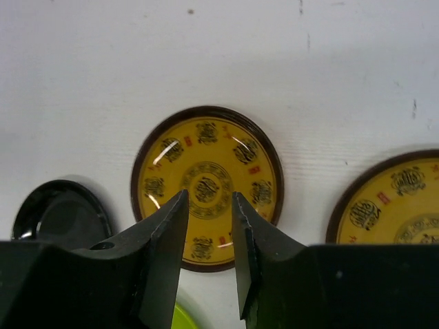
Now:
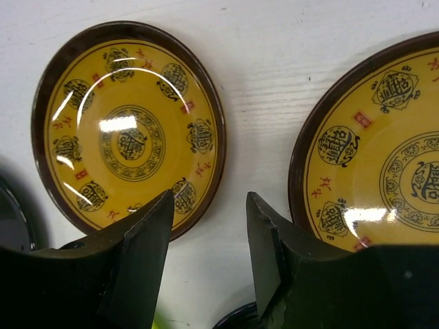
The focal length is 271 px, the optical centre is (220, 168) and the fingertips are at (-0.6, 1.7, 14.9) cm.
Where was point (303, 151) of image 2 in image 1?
[338, 214]
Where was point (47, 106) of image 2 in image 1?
[146, 153]
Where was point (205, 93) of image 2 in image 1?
[270, 162]
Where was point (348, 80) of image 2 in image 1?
[375, 169]
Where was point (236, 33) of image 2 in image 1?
[296, 124]
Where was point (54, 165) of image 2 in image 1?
[142, 197]
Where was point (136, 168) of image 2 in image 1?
[206, 209]
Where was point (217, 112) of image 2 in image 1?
[279, 177]
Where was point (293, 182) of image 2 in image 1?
[329, 236]
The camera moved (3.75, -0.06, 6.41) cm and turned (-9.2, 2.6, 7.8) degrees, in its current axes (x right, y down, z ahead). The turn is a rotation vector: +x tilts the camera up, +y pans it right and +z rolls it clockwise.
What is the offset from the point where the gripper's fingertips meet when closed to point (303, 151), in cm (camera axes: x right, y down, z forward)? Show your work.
Same point in image 1: (338, 214)
Lens distortion: small
Without the rotation = (338, 214) rotated by (9.2, -2.6, -7.8) degrees = (325, 155)
Shift in x = 325 - 303 = 22 px
Pixels from centre = 325 - 220 = 105 px
Depth = (focal length * move right - pixels from centre * move ahead) / shift = (271 * 3.75 - 105 * 6.41) / 22 = (1016.25 - 673.05) / 22 = 343.2 / 22 = 15.6 cm
Right of the camera = (x - centre x) * depth / focal length = (303 - 220) * 15.6 / 271 = 4.8 cm
Down from the camera = (y - centre y) * depth / focal length = (151 - 168) * 15.6 / 271 = -1.0 cm
From the fingertips = (right, down, depth) - fingertips = (4.8, -1.0, 15.6) - (-0.6, 1.7, 14.9) = (5.4, -2.7, 0.7) cm
Between the fingers? no
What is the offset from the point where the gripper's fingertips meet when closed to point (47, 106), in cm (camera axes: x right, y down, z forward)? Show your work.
Same point in image 1: (146, 153)
Lens distortion: small
Without the rotation = (146, 153) rotated by (9.2, -2.6, -7.8) degrees = (127, 120)
Shift in x = 127 - 47 = 80 px
Pixels from centre = 127 - 220 = -93 px
Depth = (focal length * move right - pixels from centre * move ahead) / shift = (271 * 3.75 - (-93) * 6.41) / 80 = (1016.25 - (-596.13)) / 80 = 1612.38 / 80 = 20.2 cm
Right of the camera ~ -13.1 cm
Down from the camera ~ -4.7 cm
From the fingertips = (right, down, depth) - fingertips = (-13.1, -4.7, 20.2) - (-0.6, 1.7, 14.9) = (-12.5, -6.4, 5.3) cm
Between the fingers? no
